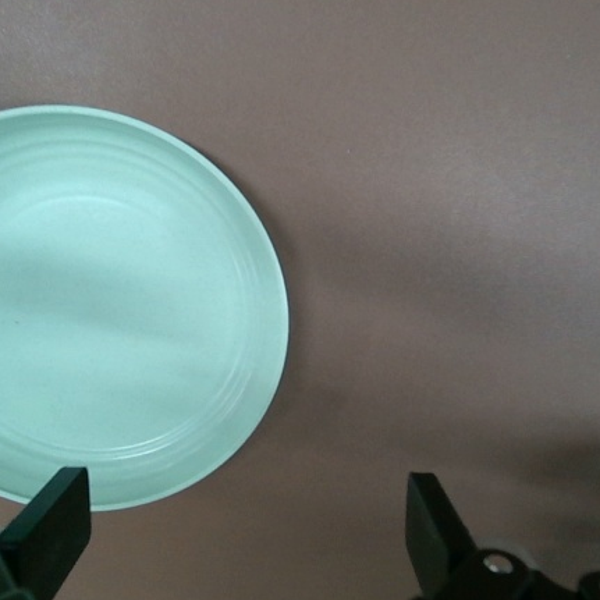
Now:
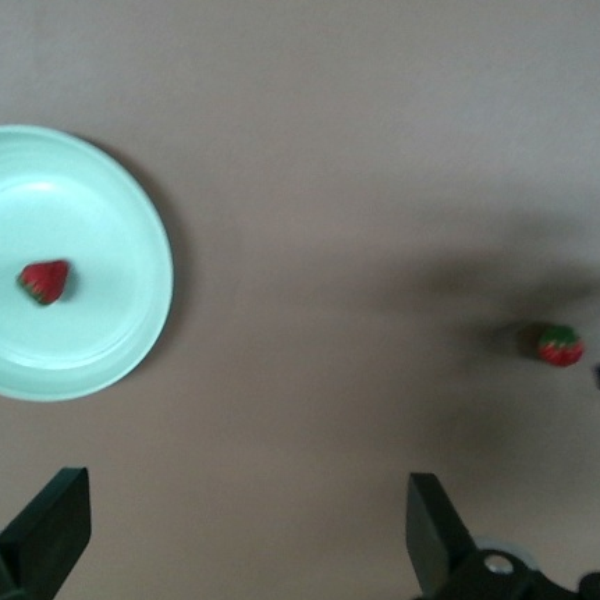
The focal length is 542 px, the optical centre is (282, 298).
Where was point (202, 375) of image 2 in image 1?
[271, 494]
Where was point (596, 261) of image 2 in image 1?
out of view
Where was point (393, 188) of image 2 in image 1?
[578, 299]
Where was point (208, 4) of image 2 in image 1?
[415, 6]
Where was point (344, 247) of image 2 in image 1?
[499, 361]
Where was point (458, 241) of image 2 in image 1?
out of view
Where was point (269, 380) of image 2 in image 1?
[356, 513]
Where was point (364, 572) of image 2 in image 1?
out of view
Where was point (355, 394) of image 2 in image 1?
hidden
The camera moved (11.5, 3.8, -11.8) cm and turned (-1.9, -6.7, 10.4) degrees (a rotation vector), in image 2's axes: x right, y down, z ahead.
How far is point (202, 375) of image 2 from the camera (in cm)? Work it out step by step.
In image 1: (271, 494)
Lens distortion: small
Without the rotation = (271, 494) rotated by (1.9, 6.7, -10.4) degrees = (368, 469)
Disparity in x = 368 - 202 = 166 px
Pixels from centre = 368 - 282 = 86 px
Depth = (focal length * move right - pixels from centre * move ahead) / disparity = (542 * 11.5 - 86 * (-11.8)) / 166 = (6233 - (-1014.8)) / 166 = 7247.8 / 166 = 43.7 cm
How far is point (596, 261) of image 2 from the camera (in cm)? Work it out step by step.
In image 1: out of view, so can't triangulate
Estimated depth: about 41.6 cm
